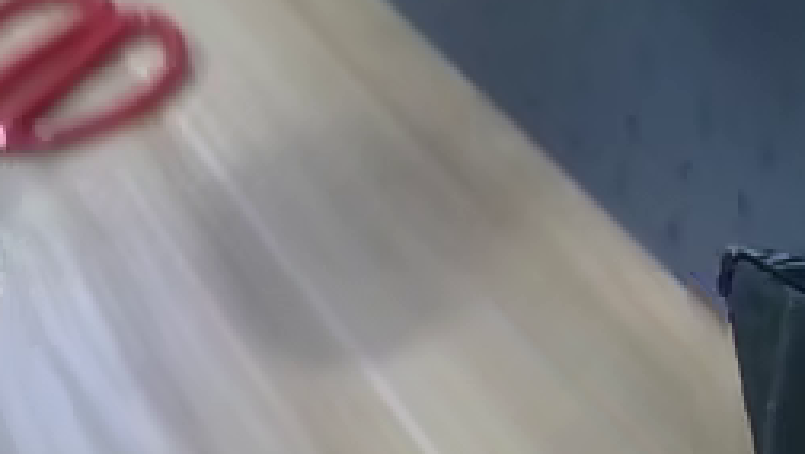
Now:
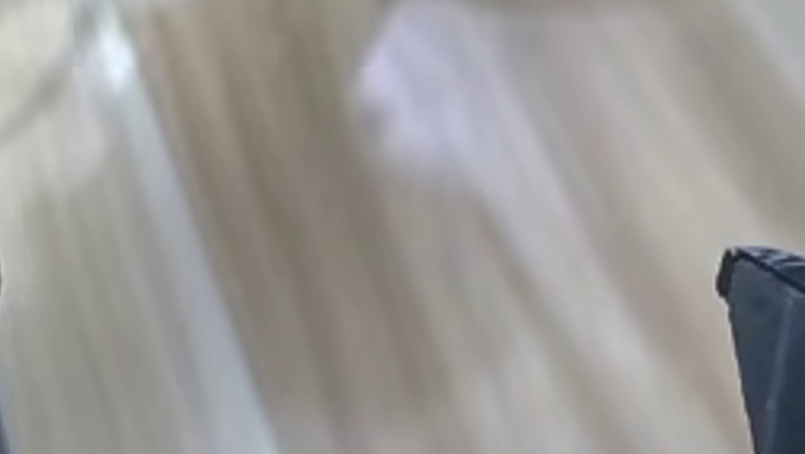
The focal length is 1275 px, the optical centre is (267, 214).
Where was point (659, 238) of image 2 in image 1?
[173, 356]
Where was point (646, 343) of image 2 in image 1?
[160, 425]
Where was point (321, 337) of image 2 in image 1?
out of view
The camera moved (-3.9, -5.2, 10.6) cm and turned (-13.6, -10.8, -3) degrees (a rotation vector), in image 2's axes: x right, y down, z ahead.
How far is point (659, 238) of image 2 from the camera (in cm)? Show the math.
Same point in image 1: (173, 356)
Lens distortion: small
Without the rotation = (173, 356) rotated by (13.6, 10.8, 3) degrees = (416, 52)
Disparity in x = 416 − 659 = -243 px
Pixels from centre = 416 − 267 = 149 px
Depth = (focal length × move right − pixels from centre × move ahead) / disparity = (1275 × (-3.9) − 149 × 10.6) / (-243) = (-4972.5 − 1579.4) / (-243) = -6551.9 / (-243) = 27.0 cm
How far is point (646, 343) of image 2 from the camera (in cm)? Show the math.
Same point in image 1: (160, 425)
Lens distortion: small
Without the rotation = (160, 425) rotated by (13.6, 10.8, 3) degrees = (399, 120)
Disparity in x = 399 − 646 = -247 px
Pixels from centre = 399 − 267 = 132 px
Depth = (focal length × move right − pixels from centre × move ahead) / disparity = (1275 × (-3.9) − 132 × 10.6) / (-247) = (-4972.5 − 1399.2) / (-247) = -6371.7 / (-247) = 25.8 cm
